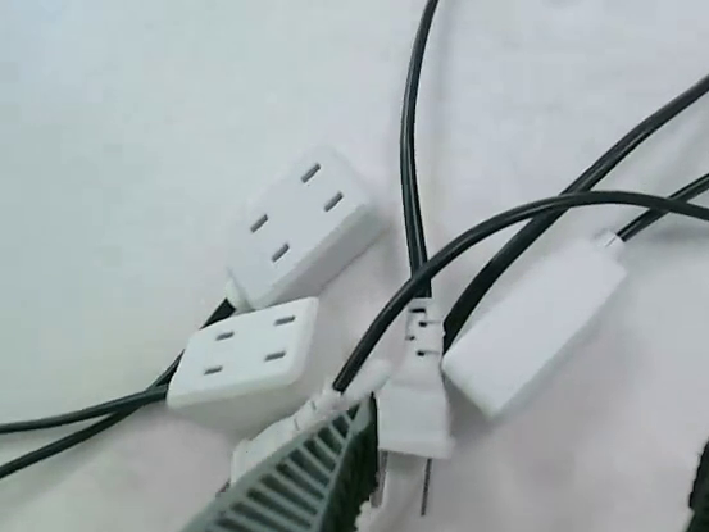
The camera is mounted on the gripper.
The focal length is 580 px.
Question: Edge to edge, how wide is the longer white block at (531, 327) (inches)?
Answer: 0.8 in

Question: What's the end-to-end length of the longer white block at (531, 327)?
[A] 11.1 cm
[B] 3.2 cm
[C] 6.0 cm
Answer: C

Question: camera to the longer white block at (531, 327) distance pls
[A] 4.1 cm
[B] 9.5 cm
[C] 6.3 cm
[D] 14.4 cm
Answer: D

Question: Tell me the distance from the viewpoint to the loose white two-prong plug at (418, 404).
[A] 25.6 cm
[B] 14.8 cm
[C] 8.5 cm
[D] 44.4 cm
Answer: B

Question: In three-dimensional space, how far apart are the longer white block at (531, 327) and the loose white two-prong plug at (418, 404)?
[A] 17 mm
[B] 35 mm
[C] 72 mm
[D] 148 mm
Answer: B

